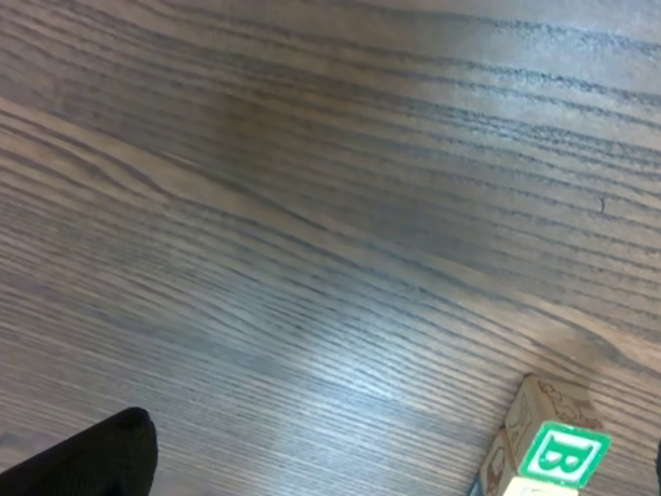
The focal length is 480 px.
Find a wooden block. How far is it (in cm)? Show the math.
Position in the image: (551, 422)
Endpoints: (504, 420), (609, 445)
Size in the image = sqrt((609 - 504)^2 + (445 - 420)^2) = 108 px
Real size: about 4.4 cm
Depth = focal length * real size / size in the image = 480 * 4.4 / 108 = 19.6 cm
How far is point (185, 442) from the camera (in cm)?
23.0
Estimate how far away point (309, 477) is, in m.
0.238
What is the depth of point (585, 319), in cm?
19.9
